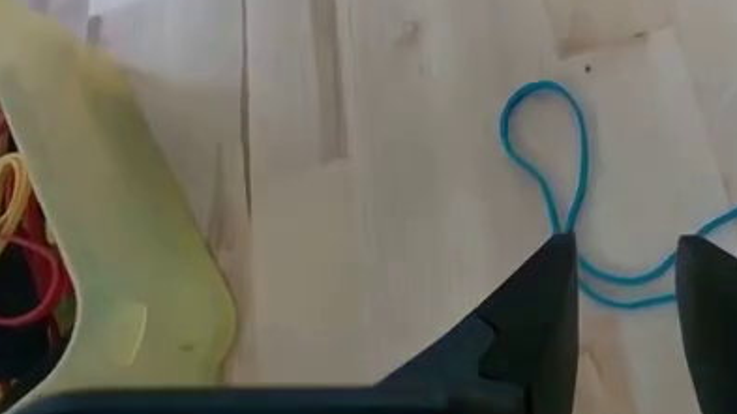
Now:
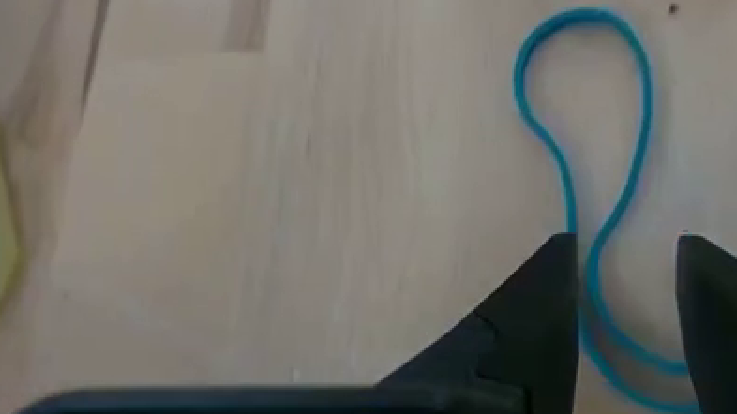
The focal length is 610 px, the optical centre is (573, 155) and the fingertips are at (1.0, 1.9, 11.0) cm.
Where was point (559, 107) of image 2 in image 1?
[532, 147]
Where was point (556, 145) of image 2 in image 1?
[536, 171]
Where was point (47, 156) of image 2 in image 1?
[238, 252]
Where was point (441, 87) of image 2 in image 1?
[459, 152]
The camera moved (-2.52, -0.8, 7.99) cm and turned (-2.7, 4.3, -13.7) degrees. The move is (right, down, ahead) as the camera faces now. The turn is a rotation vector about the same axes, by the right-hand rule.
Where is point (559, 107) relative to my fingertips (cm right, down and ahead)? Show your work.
Same point in image 1: (532, 147)
Lens distortion: small
Corrected for the turn = (532, 147) rotated by (2.7, -4.3, 13.7) degrees = (493, 103)
Parallax in x = 493 − 559 = -66 px
Pixels from centre = 493 − 573 = -80 px
Depth = (focal length × move right − pixels from centre × move ahead) ÷ parallax = (610 × (-2.52) − (-80) × 7.99) ÷ (-66) = (-1537.2 − (-639.2)) ÷ (-66) = -898 ÷ (-66) = 13.6 cm
Right of the camera = (x − centre x) × depth ÷ focal length = (559 − 573) × 13.6 ÷ 610 = -0.3 cm
Down from the camera = (y − centre y) × depth ÷ focal length = (107 − 155) × 13.6 ÷ 610 = -1.1 cm
Offset = (right, down, depth) − fingertips = (-0.3, -1.1, 13.6) − (1.0, 1.9, 11.0) = (-1.3, -3.0, 2.6) cm
Would the fingertips close on that exact spot? no
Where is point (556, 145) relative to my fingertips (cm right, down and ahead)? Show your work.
Same point in image 1: (536, 171)
Lens distortion: small
Corrected for the turn = (536, 171) rotated by (2.7, -4.3, 13.7) degrees = (491, 128)
Parallax in x = 491 − 556 = -65 px
Pixels from centre = 491 − 573 = -82 px
Depth = (focal length × move right − pixels from centre × move ahead) ÷ parallax = (610 × (-2.52) − (-82) × 7.99) ÷ (-65) = (-1537.2 − (-655.18)) ÷ (-65) = -882.02 ÷ (-65) = 13.6 cm
Right of the camera = (x − centre x) × depth ÷ focal length = (556 − 573) × 13.6 ÷ 610 = -0.4 cm
Down from the camera = (y − centre y) × depth ÷ focal length = (145 − 155) × 13.6 ÷ 610 = -0.2 cm
Offset = (right, down, depth) − fingertips = (-0.4, -0.2, 13.6) − (1.0, 1.9, 11.0) = (-1.4, -2.1, 2.6) cm
Would the fingertips close on that exact spot? no
